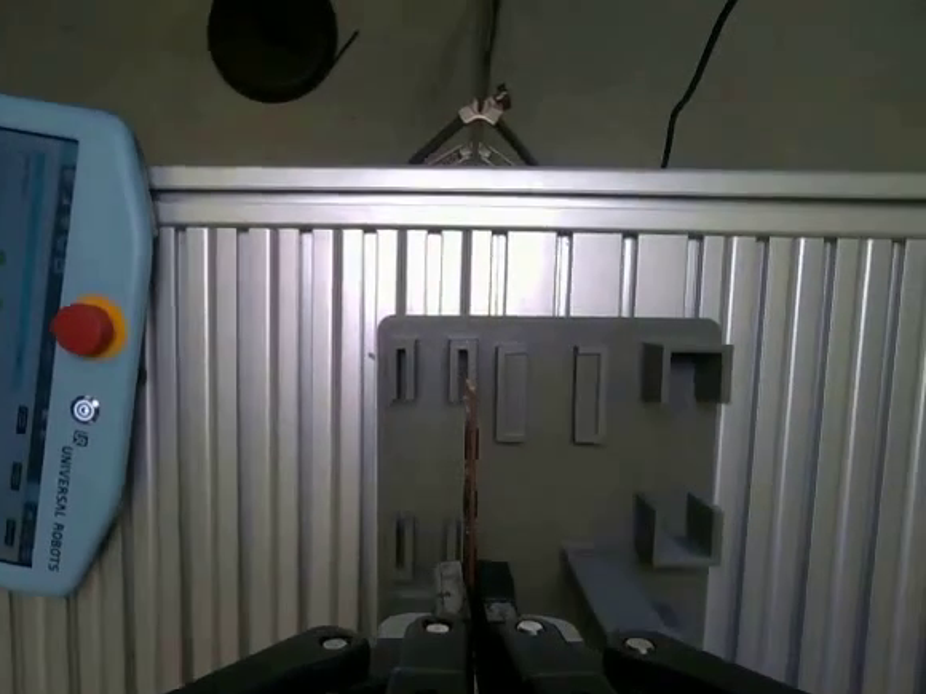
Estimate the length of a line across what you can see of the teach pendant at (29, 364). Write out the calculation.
Physical size ≈ 29.2 cm
Edge pixels: (29, 99), (29, 592)
Size in pixels = 592 − 99 = 493 px
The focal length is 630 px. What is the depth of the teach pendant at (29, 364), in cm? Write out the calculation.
Distance from the camera = focal length × physical size ÷ size in pixels = 630 × 29.2 ÷ 493 = 37.3 cm
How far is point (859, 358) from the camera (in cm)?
37.9
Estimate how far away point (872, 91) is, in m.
1.114
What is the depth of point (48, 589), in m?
0.385
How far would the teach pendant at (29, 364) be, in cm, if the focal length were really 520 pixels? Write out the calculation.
Distance from the camera = focal length × physical size ÷ size in pixels = 520 × 29.2 ÷ 493 = 30.8 cm
